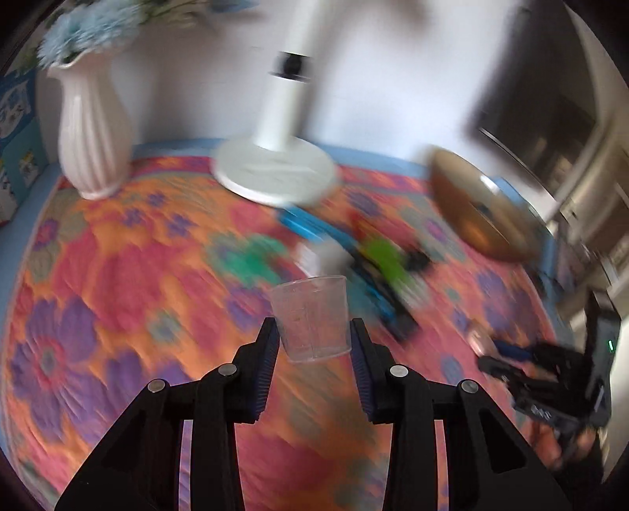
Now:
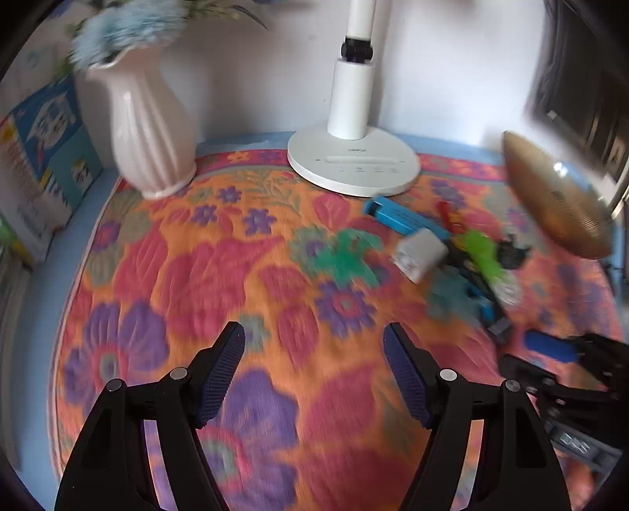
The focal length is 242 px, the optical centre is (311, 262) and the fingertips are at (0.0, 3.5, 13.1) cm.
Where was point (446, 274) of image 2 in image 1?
[348, 278]
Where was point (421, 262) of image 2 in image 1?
[322, 267]
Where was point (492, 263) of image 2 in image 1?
[399, 269]
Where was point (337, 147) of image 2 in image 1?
[260, 157]
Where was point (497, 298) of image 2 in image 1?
[401, 300]
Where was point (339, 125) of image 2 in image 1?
[265, 137]
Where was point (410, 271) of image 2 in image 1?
[312, 275]
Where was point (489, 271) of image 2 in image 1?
[394, 276]
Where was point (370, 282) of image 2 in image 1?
[274, 285]
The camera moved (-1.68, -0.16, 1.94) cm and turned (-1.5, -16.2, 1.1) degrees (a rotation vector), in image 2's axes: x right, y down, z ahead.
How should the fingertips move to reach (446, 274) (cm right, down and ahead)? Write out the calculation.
In image 1: (348, 278)
Lens distortion: too large to triangulate
Depth ≈ 15.9 cm
Right of the camera ≈ 9.9 cm
Down from the camera ≈ 0.9 cm
From the fingertips = (right, down, depth) - fingertips = (9.9, 0.9, 15.9) - (0.0, 3.5, 13.1) = (9.9, -2.6, 2.8) cm
Would closing now pinch that exact spot? no
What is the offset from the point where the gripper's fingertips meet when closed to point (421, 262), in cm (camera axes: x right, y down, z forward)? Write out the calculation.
In image 1: (322, 267)
Lens distortion: too large to triangulate
Depth ≈ 15.7 cm
Right of the camera ≈ 7.7 cm
Down from the camera ≈ 0.0 cm
From the fingertips = (right, down, depth) - fingertips = (7.7, 0.0, 15.7) - (0.0, 3.5, 13.1) = (7.7, -3.5, 2.6) cm
Would closing now pinch that exact spot? no
